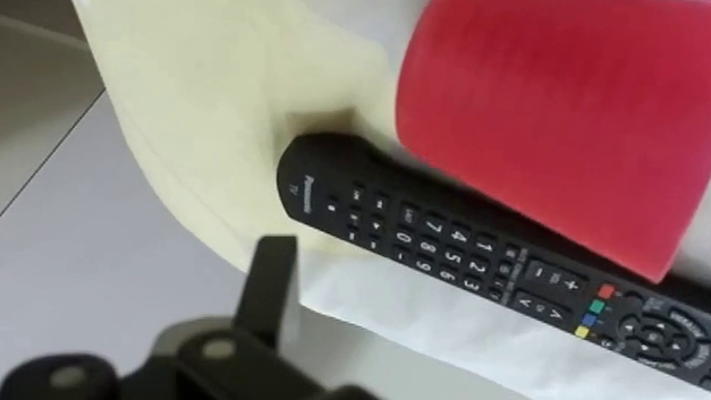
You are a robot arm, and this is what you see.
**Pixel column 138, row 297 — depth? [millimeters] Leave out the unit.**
881

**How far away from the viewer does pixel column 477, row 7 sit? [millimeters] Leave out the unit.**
223

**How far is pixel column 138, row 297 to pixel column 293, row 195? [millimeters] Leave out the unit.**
579

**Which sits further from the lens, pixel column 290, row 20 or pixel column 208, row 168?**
pixel column 208, row 168

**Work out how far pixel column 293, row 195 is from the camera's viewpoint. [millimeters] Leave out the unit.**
349

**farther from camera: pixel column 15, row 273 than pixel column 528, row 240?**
yep

